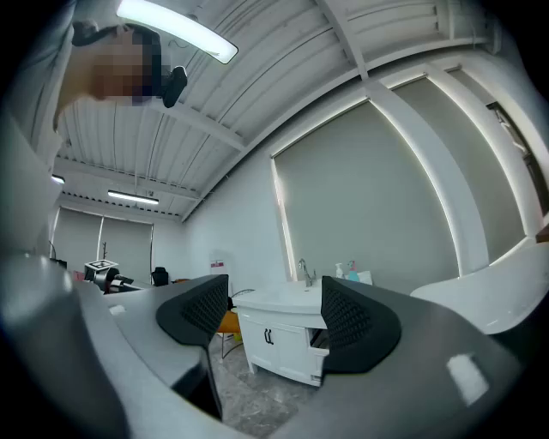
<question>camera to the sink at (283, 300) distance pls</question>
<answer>It's roughly 30.5 in from the lens.</answer>
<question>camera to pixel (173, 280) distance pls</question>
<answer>It's roughly 120.9 in from the lens.</answer>
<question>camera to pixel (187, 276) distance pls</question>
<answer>It's roughly 134.8 in from the lens.</answer>
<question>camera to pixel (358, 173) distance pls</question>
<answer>It's roughly 44.3 in from the lens.</answer>
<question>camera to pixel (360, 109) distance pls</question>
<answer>It's roughly 45.6 in from the lens.</answer>
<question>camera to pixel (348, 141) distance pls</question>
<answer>It's roughly 48.4 in from the lens.</answer>
